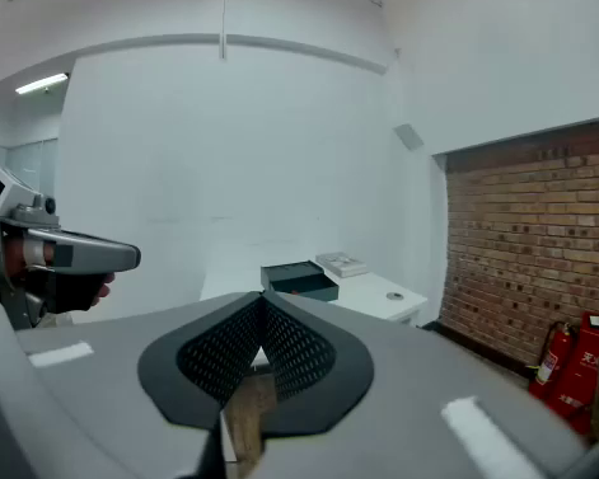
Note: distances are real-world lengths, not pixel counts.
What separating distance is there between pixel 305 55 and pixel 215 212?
3.901 ft

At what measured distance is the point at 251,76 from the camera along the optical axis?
833 mm

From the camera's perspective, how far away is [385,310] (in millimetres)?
648

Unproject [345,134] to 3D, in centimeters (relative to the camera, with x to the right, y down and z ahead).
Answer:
(31.3, -65.8, 110.9)

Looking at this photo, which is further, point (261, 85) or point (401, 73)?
point (401, 73)

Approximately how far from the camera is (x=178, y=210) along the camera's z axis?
84.4 centimetres

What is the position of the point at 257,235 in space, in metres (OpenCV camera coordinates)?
(-0.223, -0.017, 1.015)

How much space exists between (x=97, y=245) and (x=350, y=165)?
1247 mm

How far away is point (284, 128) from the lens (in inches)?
37.92

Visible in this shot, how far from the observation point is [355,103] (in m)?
1.10

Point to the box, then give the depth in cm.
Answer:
(300,281), 81.6 cm

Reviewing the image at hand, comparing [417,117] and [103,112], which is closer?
[103,112]

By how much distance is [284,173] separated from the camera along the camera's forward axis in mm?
1008

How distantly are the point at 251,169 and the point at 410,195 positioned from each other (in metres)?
1.20

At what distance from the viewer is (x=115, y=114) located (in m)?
0.60

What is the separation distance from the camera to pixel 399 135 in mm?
1255

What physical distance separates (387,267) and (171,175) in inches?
59.37
